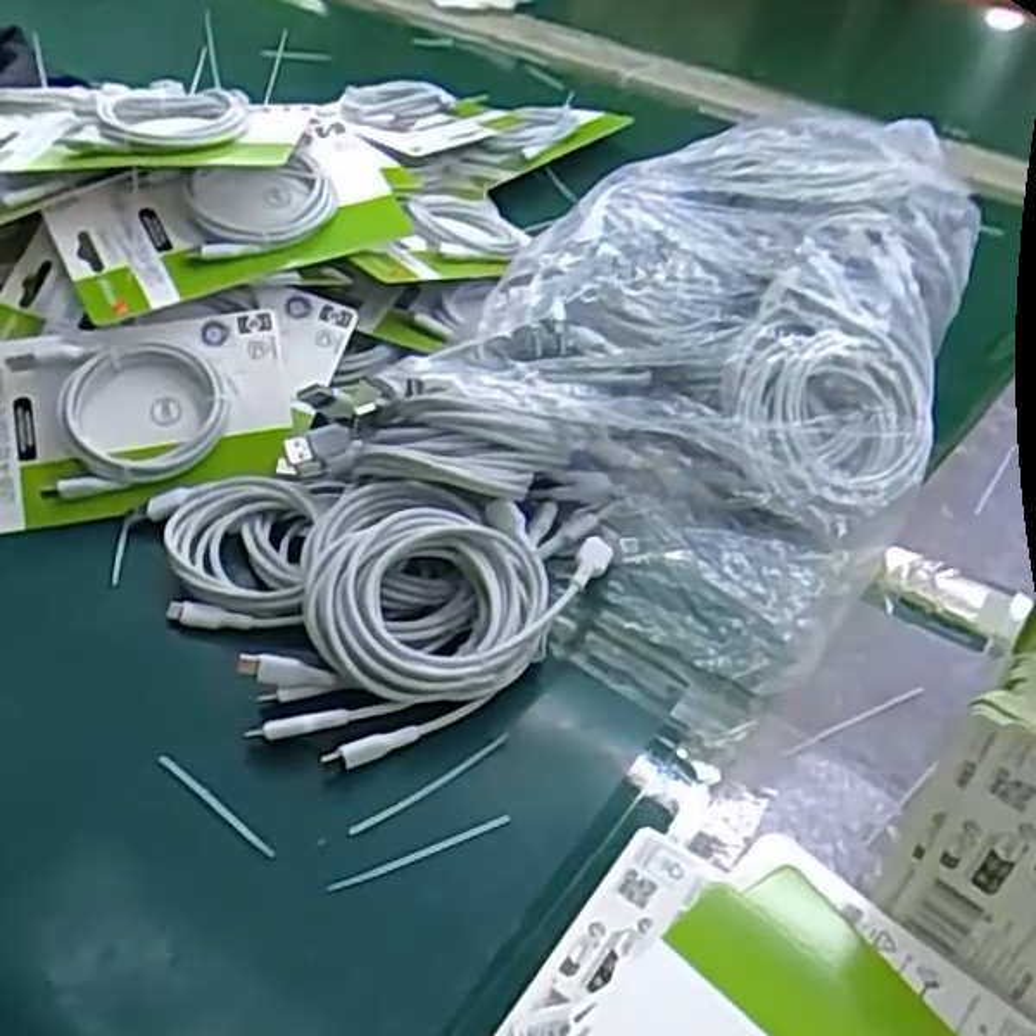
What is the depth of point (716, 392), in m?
0.466
